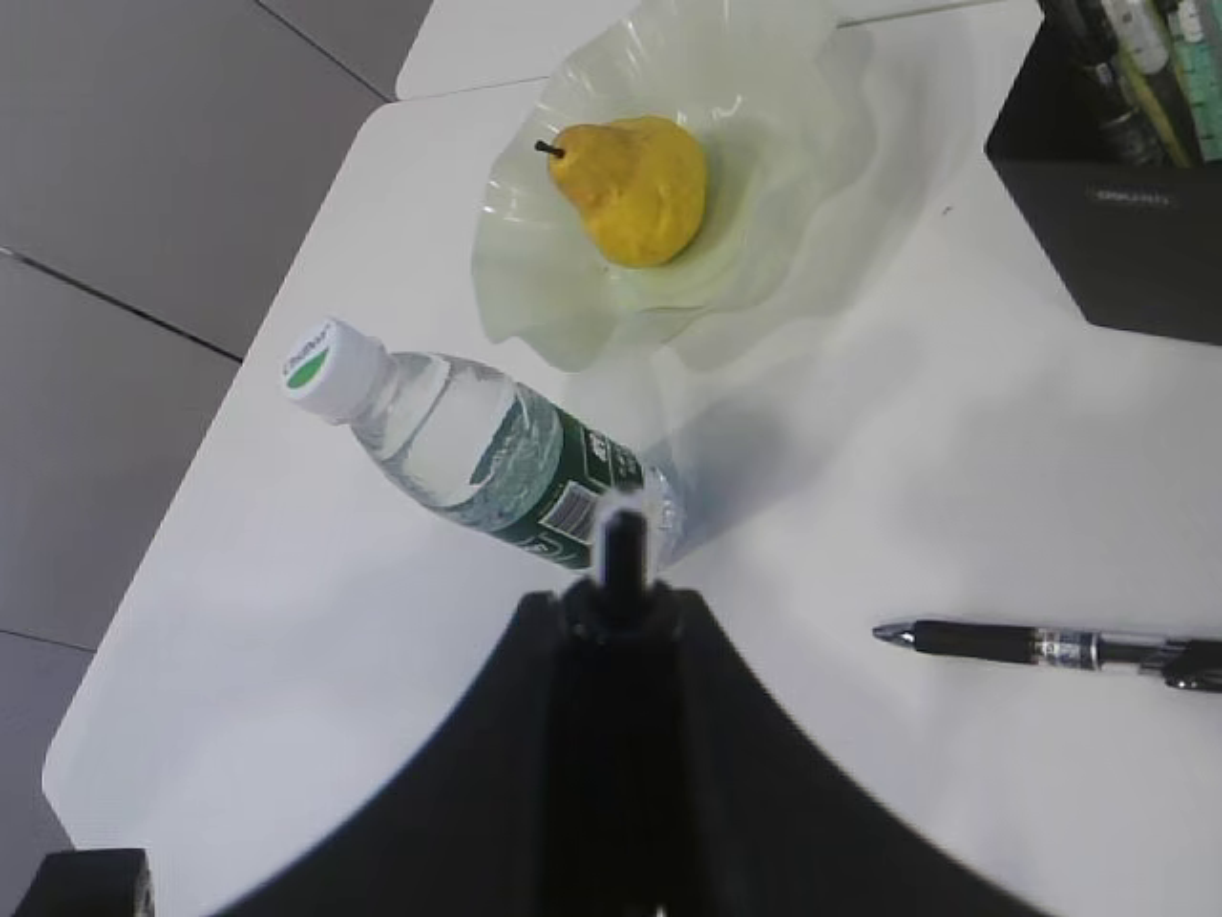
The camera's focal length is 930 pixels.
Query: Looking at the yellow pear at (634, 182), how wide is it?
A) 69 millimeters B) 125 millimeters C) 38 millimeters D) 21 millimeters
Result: A)
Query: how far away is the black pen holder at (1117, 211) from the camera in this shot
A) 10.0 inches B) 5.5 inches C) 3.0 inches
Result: A)
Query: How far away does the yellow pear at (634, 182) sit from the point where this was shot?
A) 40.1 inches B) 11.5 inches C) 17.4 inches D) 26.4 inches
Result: C)
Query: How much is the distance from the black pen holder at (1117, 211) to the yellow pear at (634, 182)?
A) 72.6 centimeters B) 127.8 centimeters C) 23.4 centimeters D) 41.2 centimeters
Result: C)
